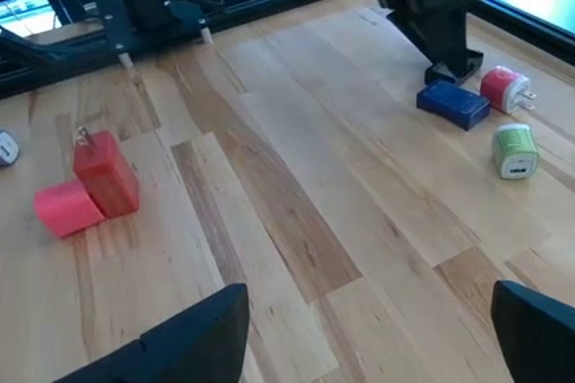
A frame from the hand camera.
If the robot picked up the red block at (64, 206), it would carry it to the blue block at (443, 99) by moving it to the right in the frame.
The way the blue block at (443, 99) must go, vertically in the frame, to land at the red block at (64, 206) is down.
